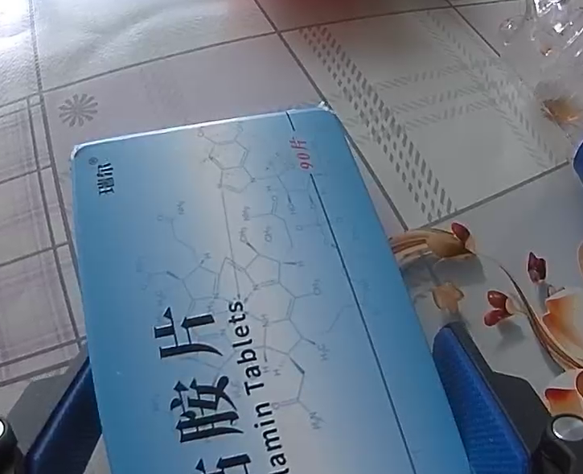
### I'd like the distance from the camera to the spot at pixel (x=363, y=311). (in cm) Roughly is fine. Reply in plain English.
Looking through the camera, the spot at pixel (x=363, y=311) is about 10 centimetres away.

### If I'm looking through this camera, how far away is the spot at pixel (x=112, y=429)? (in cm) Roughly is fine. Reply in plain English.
From the lens, the spot at pixel (x=112, y=429) is about 8 centimetres away.

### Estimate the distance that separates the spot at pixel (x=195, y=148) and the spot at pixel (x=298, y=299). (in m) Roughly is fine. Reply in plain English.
The 3D distance between the spot at pixel (x=195, y=148) and the spot at pixel (x=298, y=299) comes to 0.04 metres.

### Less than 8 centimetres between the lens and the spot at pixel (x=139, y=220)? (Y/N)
N

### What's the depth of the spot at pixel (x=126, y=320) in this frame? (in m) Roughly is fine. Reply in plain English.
The camera sees the spot at pixel (x=126, y=320) at a depth of 0.09 metres.

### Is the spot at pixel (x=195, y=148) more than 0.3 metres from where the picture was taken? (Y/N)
N

